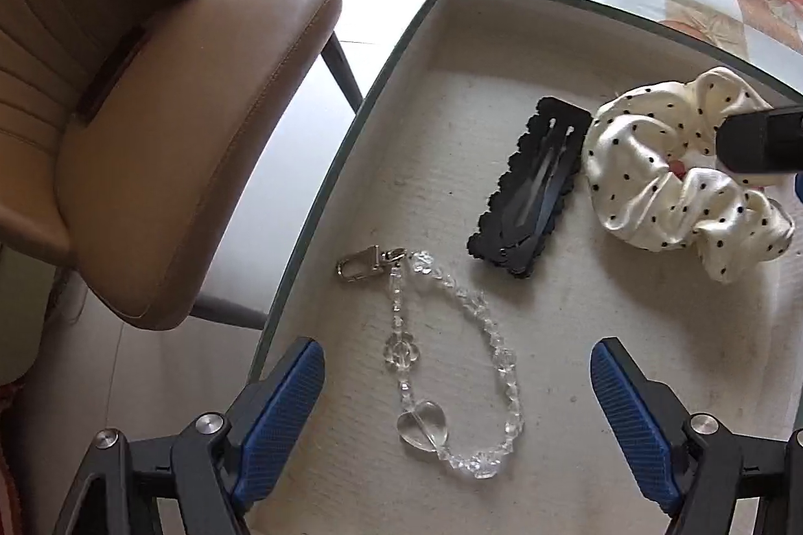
- Is the white polka-dot scrunchie's pixel column index in the image higher than the black scalloped hair clip's?
1. yes 2. no
- 1. yes
- If this shot were printed on clear film and looked at from the back, would the black scalloped hair clip appear on the left or right of the white polka-dot scrunchie?
1. right 2. left
- 1. right
